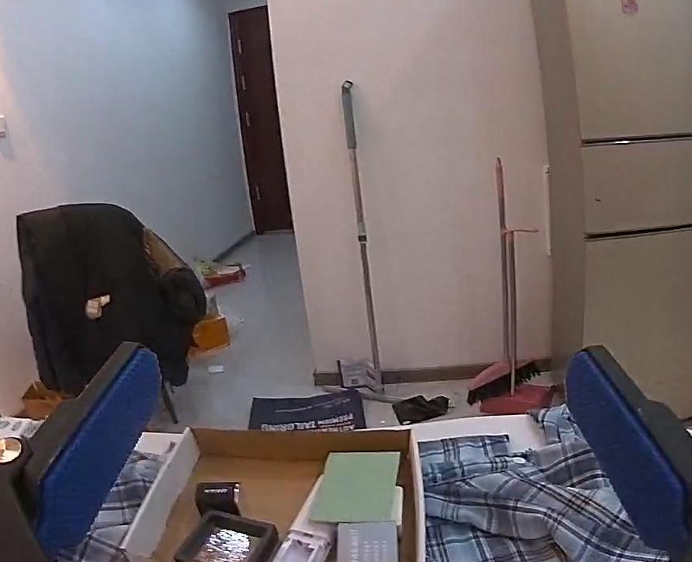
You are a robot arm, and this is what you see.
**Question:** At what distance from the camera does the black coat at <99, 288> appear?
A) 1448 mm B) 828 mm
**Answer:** A

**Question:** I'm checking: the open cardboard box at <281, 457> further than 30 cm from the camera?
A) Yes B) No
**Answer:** A

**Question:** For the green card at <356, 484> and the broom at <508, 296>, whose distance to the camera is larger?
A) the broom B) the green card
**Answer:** A

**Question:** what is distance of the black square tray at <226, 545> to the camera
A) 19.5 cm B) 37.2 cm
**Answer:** B

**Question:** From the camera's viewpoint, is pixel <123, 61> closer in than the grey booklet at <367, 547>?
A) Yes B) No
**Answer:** B

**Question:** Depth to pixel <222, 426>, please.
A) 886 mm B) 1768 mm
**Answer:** B

